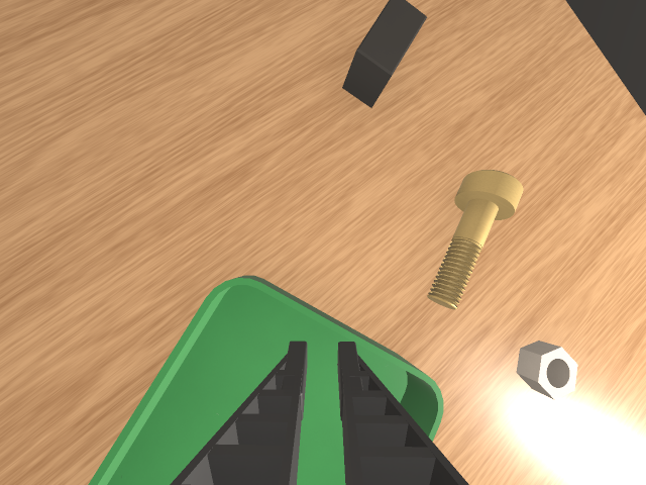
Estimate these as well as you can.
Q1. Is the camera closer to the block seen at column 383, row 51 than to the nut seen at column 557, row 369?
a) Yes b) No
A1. a) Yes

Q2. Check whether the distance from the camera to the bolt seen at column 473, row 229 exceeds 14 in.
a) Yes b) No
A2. b) No

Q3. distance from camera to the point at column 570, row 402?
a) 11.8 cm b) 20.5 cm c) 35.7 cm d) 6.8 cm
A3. b) 20.5 cm

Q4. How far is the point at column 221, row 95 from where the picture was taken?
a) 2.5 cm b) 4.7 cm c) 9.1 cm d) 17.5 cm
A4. d) 17.5 cm

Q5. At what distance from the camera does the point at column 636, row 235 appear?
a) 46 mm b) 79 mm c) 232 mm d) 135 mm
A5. c) 232 mm

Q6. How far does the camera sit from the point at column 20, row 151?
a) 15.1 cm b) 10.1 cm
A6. a) 15.1 cm

